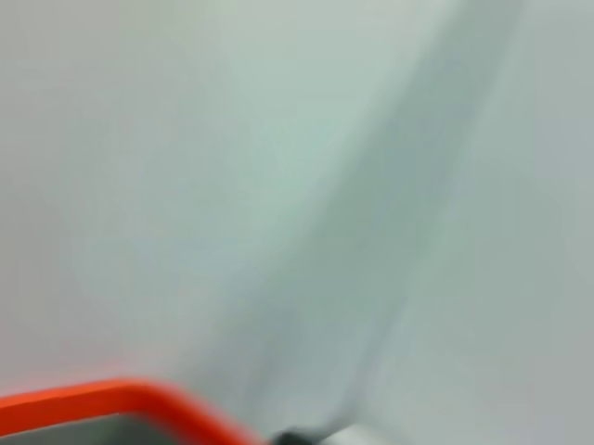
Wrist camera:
**Question:** Could you estimate how far the point seen at (93, 399) is from the camera, in mm?
**Answer:** 390 millimeters

**Question:** Judging by depth only, is the spot at (200, 53) nearer to the viewer than the spot at (513, 232)?
**Answer:** yep

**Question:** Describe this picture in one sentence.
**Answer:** It is a blurry close view of a plain pale surface with a soft shadow across it, with a curved red-orange edge at the lower left and some indistinct dark and white shapes at the bottom.

**Question:** Quick one: depth of the spot at (299, 358), in mm?
**Answer:** 638 millimeters

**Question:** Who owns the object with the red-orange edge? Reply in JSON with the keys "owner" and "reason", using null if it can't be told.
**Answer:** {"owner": null, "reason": "The photo does not show who owns it."}

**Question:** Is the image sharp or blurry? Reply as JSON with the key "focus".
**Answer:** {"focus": "blurry"}

